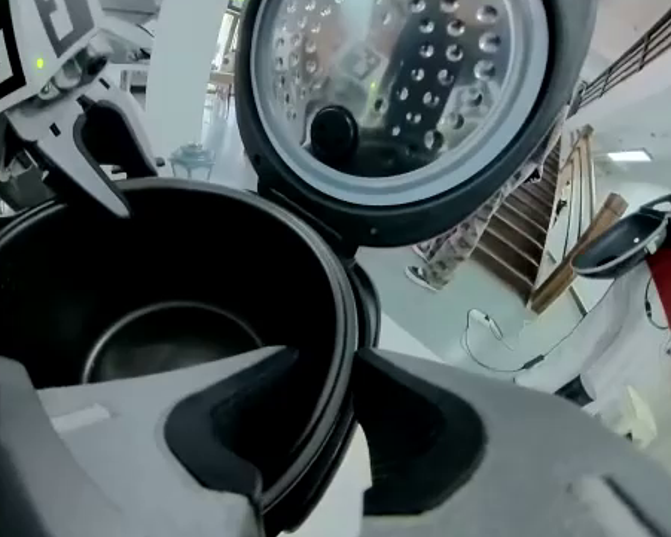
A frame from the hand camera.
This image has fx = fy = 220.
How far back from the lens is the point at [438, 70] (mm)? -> 98
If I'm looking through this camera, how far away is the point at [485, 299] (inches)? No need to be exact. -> 64
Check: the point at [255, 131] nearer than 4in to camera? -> No
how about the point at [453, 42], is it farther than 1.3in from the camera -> Yes
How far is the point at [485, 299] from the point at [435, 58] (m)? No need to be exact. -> 1.94
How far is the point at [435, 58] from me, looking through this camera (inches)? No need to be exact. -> 4
